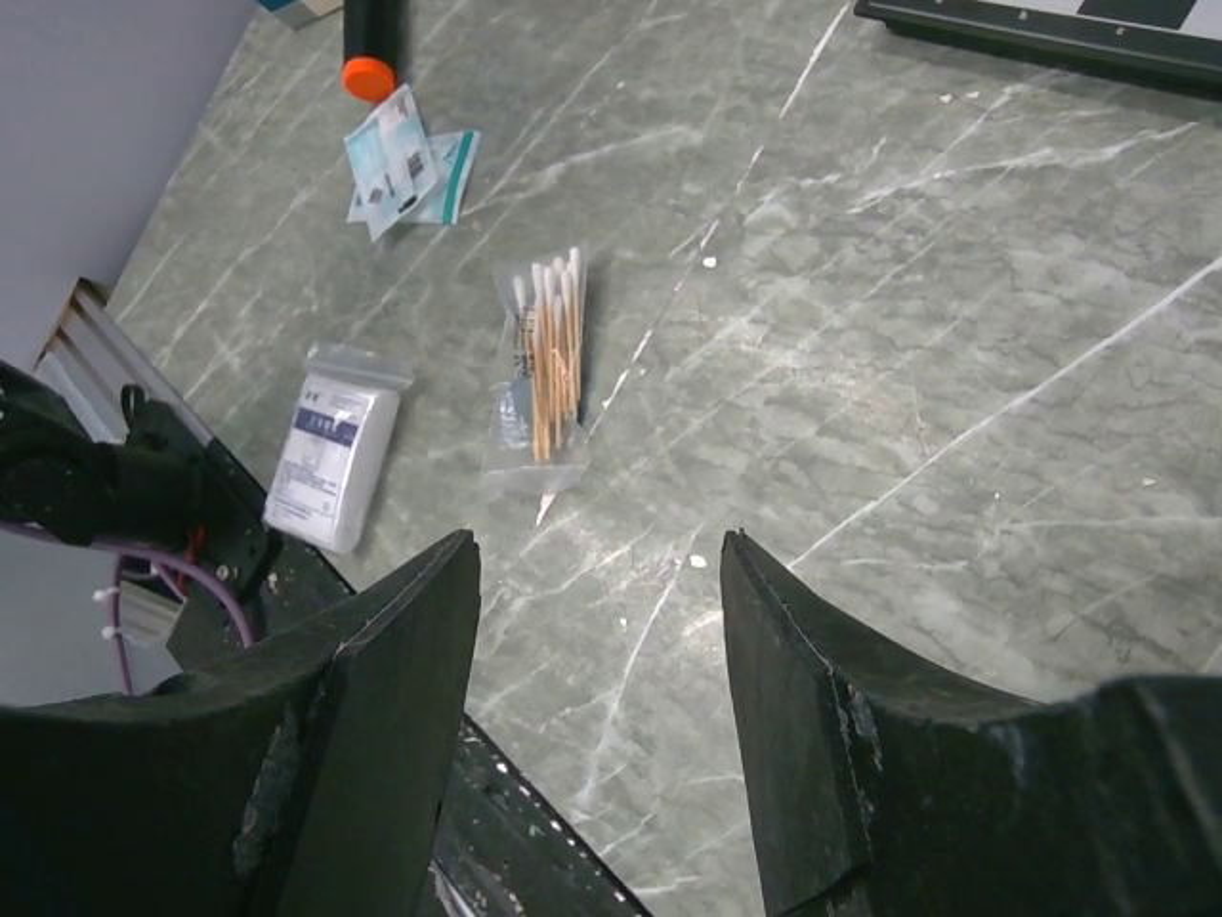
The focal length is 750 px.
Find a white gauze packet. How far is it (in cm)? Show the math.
Position in the image: (333, 442)
Endpoints: (303, 539), (365, 351)
Span in pixels = √((365 − 303)² + (539 − 351)²) = 198 px
Real span ≈ 11.9 cm
Distance from the camera = focal length × real span / span in pixels = 750 × 11.9 / 198 = 45.1 cm
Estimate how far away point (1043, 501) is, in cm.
27.3
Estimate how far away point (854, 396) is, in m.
0.315
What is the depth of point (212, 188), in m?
0.596
